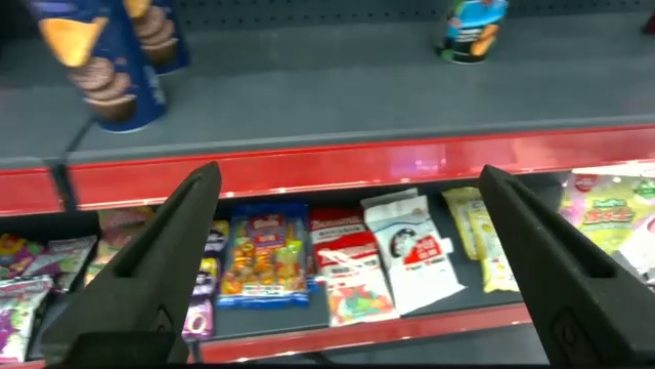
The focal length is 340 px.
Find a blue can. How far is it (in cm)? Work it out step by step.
Pixel: (85, 26)
Edges: (67, 72), (136, 37)
Span in the image = sqrt((136 - 67)^2 + (72 - 37)^2) = 77 px
Real span: about 6.1 cm
Distance = focal length * real span / span in the image = 340 * 6.1 / 77 = 26.9 cm
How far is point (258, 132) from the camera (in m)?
0.309
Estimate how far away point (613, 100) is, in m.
0.348
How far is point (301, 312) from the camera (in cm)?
61.0
